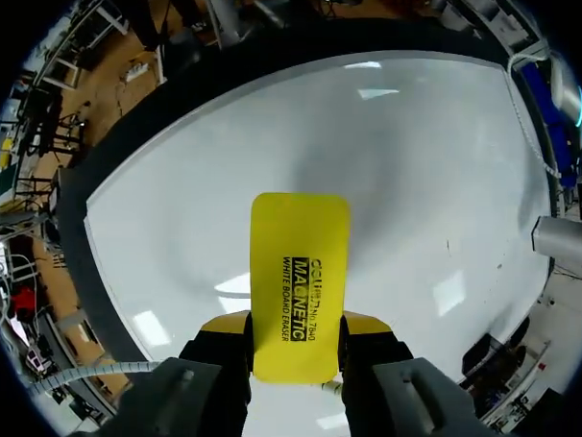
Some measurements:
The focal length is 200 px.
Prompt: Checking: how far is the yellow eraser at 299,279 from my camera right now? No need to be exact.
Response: 9 centimeters

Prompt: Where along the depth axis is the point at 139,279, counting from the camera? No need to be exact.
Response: 19 centimeters

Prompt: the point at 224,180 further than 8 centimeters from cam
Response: yep

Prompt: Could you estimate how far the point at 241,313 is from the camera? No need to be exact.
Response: 9 centimeters

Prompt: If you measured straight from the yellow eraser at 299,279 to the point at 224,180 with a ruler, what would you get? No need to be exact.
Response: 13 centimeters

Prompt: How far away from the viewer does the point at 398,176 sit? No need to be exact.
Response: 18 centimeters

